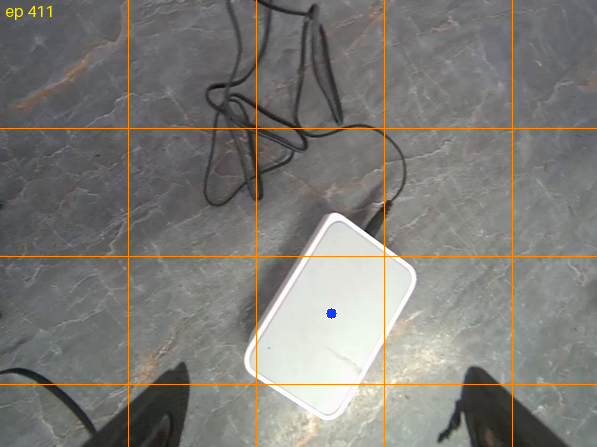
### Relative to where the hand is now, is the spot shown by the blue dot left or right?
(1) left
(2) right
2

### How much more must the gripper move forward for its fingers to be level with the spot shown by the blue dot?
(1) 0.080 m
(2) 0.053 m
1

